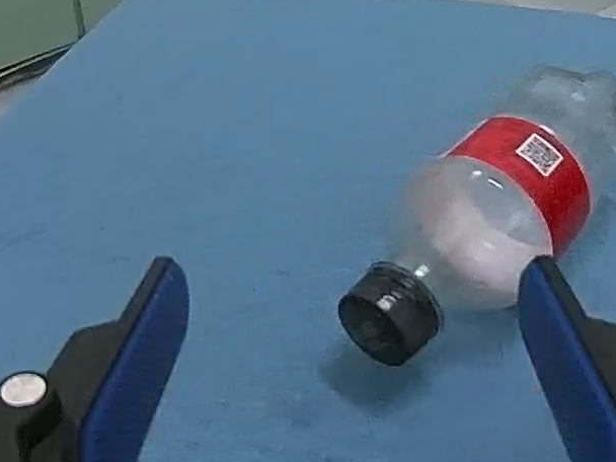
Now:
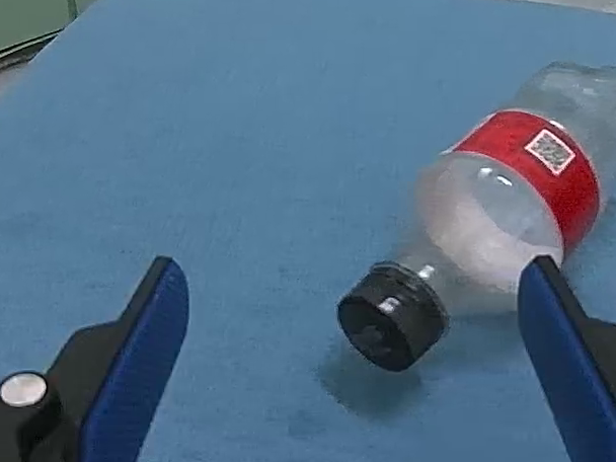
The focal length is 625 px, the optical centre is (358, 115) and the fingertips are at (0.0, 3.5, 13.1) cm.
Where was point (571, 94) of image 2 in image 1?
[560, 99]
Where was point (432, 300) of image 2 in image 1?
[427, 298]
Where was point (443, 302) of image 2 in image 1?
[438, 300]
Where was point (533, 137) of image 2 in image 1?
[523, 141]
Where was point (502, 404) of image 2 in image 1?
[496, 396]
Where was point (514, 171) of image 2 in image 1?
[504, 174]
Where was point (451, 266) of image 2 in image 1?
[445, 265]
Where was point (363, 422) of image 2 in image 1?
[361, 414]
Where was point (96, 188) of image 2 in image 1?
[101, 199]
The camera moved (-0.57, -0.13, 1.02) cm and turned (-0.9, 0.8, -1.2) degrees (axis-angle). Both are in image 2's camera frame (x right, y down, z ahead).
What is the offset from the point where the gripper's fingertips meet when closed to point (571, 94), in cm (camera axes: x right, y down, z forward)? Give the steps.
In image 1: (560, 99)
Lens distortion: too large to triangulate
Depth by eye ≈ 23.4 cm
Right of the camera ≈ 8.3 cm
Down from the camera ≈ -0.8 cm
Offset = (right, down, depth) - fingertips = (8.3, -0.8, 23.4) - (0.0, 3.5, 13.1) = (8.3, -4.3, 10.3) cm
Between the fingers? no
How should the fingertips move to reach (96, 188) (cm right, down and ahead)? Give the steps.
In image 1: (101, 199)
Lens distortion: too large to triangulate
Depth by eye ≈ 26.2 cm
Right of the camera ≈ -11.8 cm
Down from the camera ≈ 3.3 cm
Offset = (right, down, depth) - fingertips = (-11.8, 3.3, 26.2) - (0.0, 3.5, 13.1) = (-11.8, -0.2, 13.1) cm
Between the fingers? no
